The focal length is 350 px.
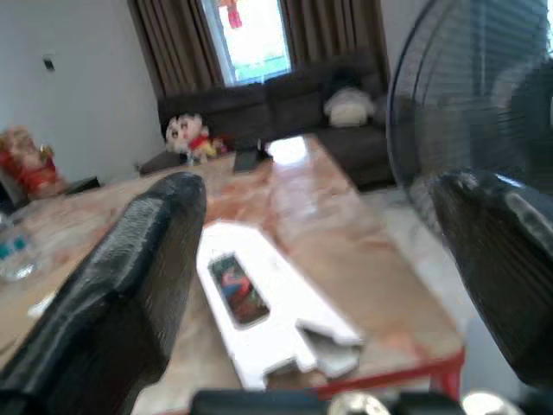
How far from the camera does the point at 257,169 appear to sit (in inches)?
32.52

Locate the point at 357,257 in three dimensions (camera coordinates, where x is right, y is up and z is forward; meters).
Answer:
(0.093, -0.057, 0.389)

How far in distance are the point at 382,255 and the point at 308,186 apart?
0.913 ft

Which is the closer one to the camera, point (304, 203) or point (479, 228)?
point (479, 228)

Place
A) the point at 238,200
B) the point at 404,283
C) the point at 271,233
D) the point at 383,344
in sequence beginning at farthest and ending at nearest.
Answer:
the point at 238,200, the point at 271,233, the point at 404,283, the point at 383,344

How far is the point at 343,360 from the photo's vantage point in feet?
0.840

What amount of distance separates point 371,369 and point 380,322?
0.049 metres

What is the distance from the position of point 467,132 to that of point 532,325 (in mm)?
275

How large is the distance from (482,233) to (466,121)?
264 mm

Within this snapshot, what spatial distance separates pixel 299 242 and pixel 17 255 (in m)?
0.491

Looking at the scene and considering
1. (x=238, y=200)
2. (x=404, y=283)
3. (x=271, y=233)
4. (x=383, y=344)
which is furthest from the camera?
(x=238, y=200)

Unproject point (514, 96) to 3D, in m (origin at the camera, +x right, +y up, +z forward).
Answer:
(0.189, 0.087, 0.271)

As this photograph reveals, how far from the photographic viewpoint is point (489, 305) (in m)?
0.078

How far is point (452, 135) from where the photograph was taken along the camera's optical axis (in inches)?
12.08

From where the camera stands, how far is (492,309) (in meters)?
0.077

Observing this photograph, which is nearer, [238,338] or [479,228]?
[479,228]

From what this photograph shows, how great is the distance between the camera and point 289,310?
0.997ft

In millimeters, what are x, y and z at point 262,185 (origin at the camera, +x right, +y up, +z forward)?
(-26, 42, 710)

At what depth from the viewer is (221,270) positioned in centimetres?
37.7

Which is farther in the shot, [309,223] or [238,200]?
[238,200]

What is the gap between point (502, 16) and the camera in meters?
0.264

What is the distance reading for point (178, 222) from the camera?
0.240ft

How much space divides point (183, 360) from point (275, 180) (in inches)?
18.35
